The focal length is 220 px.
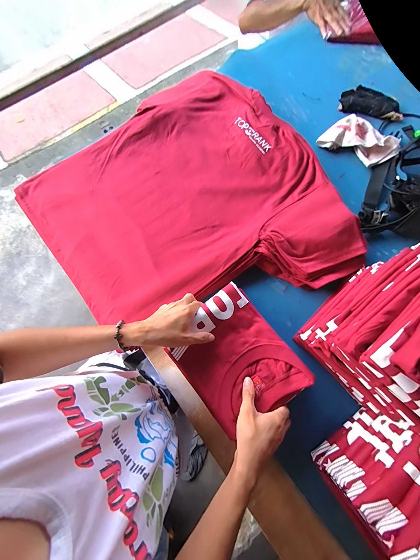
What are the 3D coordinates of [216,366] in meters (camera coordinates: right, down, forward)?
(0.012, 0.165, 0.412)

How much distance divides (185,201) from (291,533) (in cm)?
71.3

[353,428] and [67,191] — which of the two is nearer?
[353,428]

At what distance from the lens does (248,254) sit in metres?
0.496

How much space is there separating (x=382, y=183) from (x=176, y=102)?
0.606m

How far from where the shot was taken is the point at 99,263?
51.2 cm

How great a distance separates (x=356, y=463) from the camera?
36.4 cm

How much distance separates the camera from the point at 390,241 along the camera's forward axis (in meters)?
0.541

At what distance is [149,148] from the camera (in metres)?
0.585

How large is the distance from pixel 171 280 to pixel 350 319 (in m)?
0.349

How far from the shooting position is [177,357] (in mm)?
403

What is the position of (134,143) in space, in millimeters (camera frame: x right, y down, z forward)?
(-206, -370, 587)

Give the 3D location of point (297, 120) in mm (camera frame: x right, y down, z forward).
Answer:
(258, -472, 642)

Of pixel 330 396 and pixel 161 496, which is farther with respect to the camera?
pixel 330 396

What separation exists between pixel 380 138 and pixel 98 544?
0.906 meters

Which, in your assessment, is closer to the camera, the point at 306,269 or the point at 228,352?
the point at 228,352

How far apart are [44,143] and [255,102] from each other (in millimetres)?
1898

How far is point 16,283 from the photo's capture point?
136.5 cm

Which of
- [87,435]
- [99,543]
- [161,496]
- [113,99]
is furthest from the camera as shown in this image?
[113,99]

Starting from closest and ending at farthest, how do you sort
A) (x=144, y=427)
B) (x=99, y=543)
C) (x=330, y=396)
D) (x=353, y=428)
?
(x=99, y=543)
(x=144, y=427)
(x=353, y=428)
(x=330, y=396)

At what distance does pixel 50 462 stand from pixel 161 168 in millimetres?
595

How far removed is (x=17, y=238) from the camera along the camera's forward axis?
4.814ft

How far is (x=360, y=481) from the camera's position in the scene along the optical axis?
0.337m
